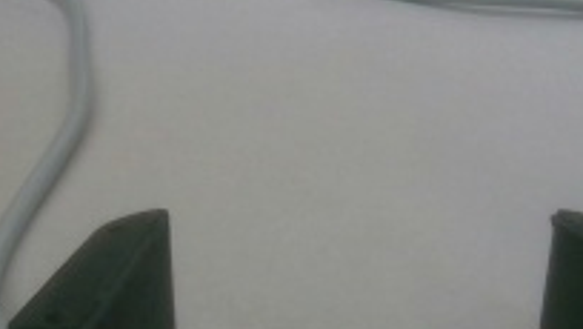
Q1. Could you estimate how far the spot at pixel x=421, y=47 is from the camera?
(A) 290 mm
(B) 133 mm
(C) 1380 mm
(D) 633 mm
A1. A

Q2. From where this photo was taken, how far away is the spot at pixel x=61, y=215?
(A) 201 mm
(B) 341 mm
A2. A

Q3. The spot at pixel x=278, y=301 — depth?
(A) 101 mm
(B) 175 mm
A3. B

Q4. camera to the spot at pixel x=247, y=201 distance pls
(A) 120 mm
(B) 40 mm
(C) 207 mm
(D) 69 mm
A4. C

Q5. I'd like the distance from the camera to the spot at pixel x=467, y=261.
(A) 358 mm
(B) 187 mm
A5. B

